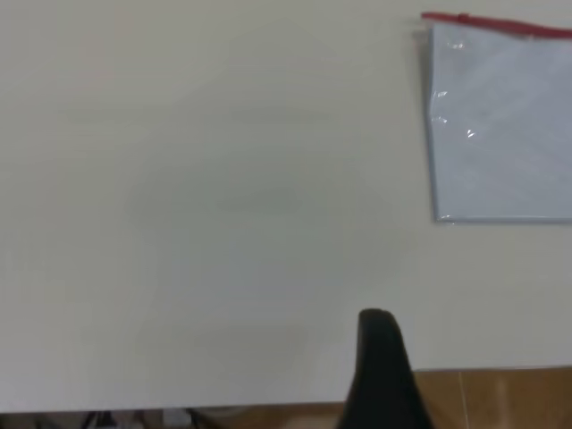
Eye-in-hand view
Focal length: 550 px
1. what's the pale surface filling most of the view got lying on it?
A flat grey plastic pouch with a red strip along its top edge is lying on it.
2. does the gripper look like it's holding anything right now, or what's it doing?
not holding anything visible, just hovering over the table
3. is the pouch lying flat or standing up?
lying flat
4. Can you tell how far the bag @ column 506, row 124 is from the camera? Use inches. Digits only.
21.1
